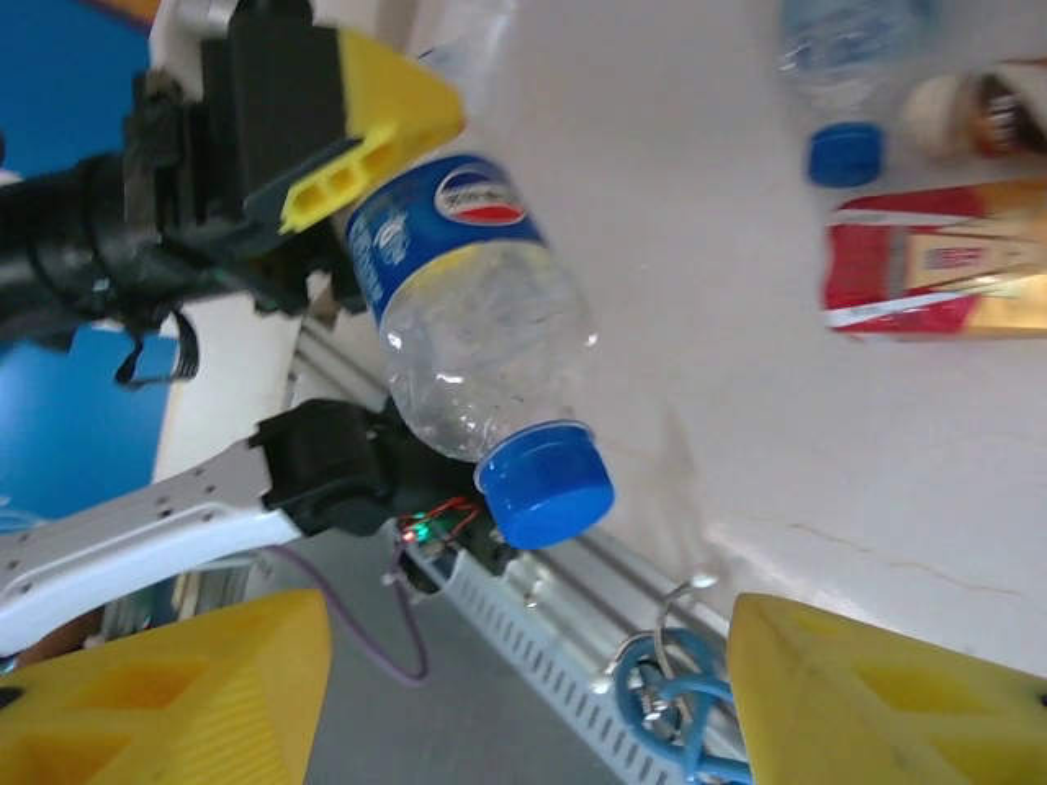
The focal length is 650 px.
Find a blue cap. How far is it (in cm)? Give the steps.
Location: (543, 481)
Endpoints: (491, 512), (599, 457)
Size in the image = sqrt((599 - 491)^2 + (512 - 457)^2) = 121 px
True size: about 2.9 cm
Distance = focal length * true size / size in the image = 650 * 2.9 / 121 = 15.6 cm
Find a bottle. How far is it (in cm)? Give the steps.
Location: (485, 322)
Endpoints: (397, 402), (582, 302)
Size in the image = sqrt((582 - 397)^2 + (402 - 302)^2) = 210 px
True size: about 5.8 cm
Distance = focal length * true size / size in the image = 650 * 5.8 / 210 = 18.0 cm
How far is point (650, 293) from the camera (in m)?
0.399
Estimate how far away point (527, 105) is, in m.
0.493
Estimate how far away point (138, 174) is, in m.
0.184
